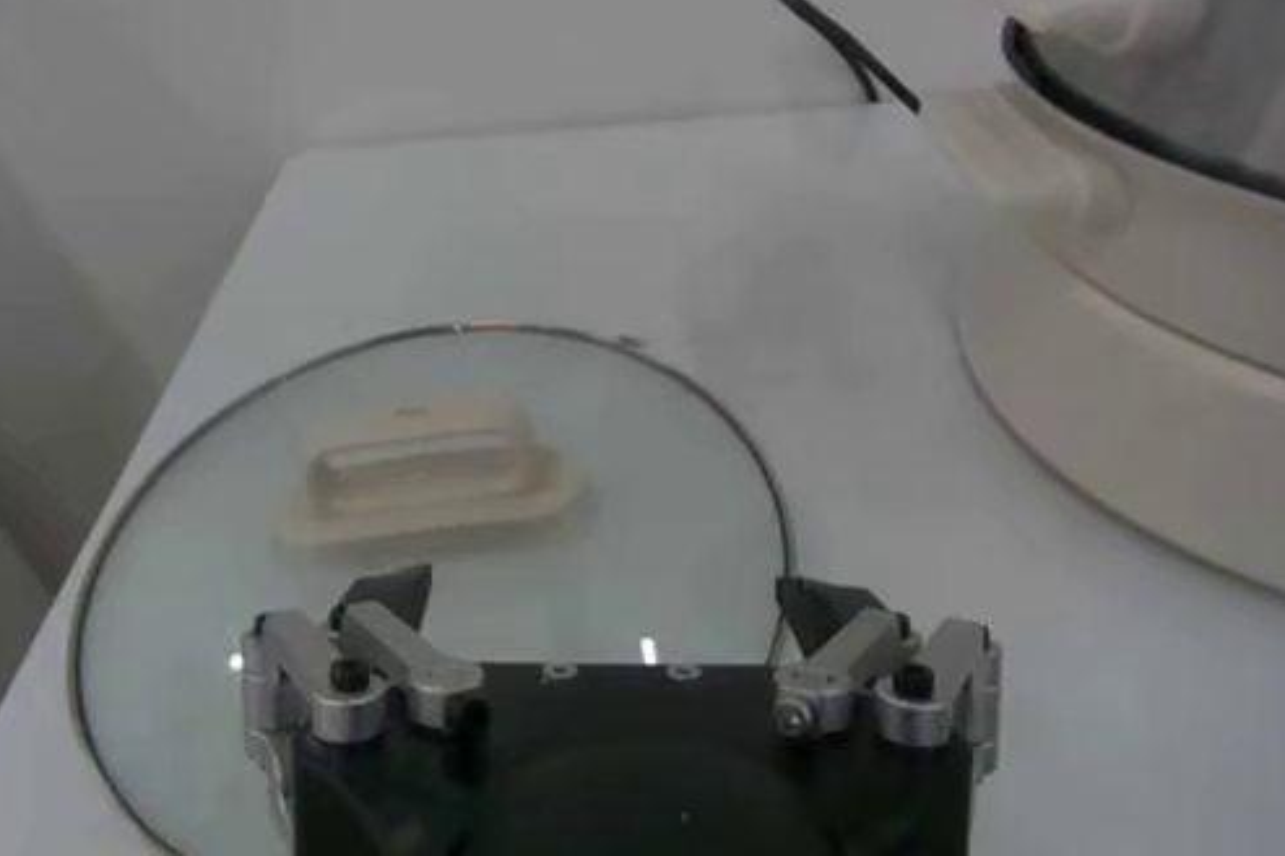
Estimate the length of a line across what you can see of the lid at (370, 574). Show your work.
Actual span ≈ 28.9 cm
Opposite edges: (75, 689), (742, 431)
Apparent span = √((742 - 75)² + (689 - 431)²) = 715 px
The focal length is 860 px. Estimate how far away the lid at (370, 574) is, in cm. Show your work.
Distance = focal length × actual span / apparent span = 860 × 28.9 / 715 = 34.8 cm
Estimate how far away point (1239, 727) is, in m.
0.280
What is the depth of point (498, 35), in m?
0.620
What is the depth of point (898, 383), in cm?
42.2
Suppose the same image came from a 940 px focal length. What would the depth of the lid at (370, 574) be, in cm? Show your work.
Distance = focal length × actual span / apparent span = 940 × 28.9 / 715 = 38.0 cm
